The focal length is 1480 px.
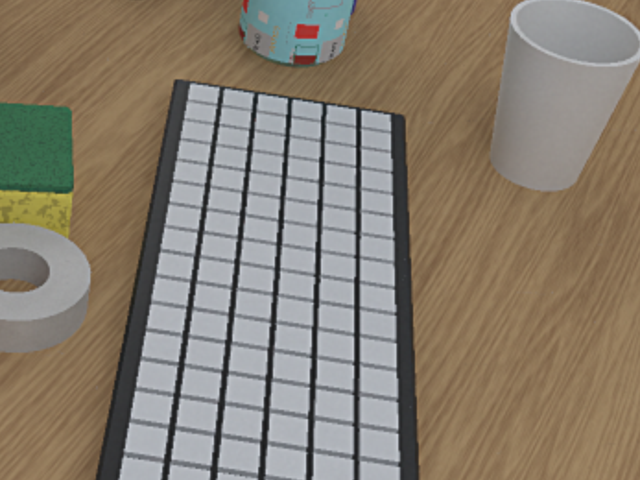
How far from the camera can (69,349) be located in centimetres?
65.2

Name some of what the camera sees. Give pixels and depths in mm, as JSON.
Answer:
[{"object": "keyboard", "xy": [262, 403], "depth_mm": 624}, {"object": "cup", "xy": [559, 91], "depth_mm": 773}]

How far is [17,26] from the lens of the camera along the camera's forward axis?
860 mm

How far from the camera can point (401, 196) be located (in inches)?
30.21

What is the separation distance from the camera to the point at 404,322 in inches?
27.10

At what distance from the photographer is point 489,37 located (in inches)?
37.28
